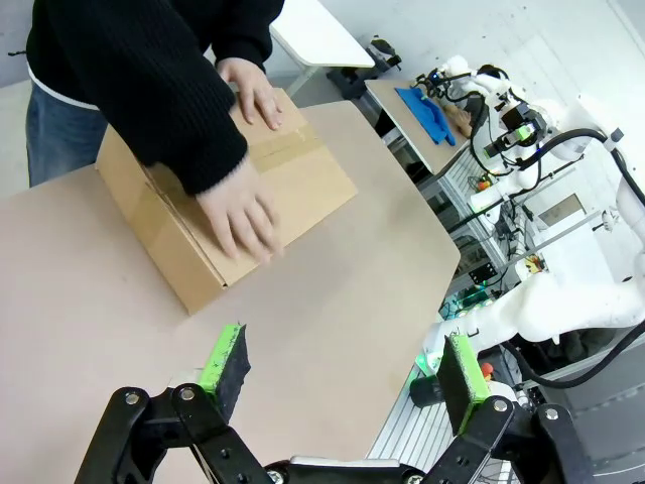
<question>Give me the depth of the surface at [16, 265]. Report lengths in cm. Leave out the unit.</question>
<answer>32</answer>
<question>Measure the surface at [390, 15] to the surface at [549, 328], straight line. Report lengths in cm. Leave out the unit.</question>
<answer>300</answer>
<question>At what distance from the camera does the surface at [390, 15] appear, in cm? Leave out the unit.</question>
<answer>272</answer>
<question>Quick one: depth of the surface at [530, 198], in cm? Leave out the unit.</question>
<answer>276</answer>
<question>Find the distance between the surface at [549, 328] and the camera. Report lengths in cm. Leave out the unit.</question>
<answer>70</answer>
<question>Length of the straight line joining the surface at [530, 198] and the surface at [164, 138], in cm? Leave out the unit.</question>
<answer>314</answer>
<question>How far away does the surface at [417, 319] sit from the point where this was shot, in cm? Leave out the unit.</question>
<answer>78</answer>
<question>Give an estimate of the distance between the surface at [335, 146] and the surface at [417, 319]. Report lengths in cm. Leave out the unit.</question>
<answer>45</answer>
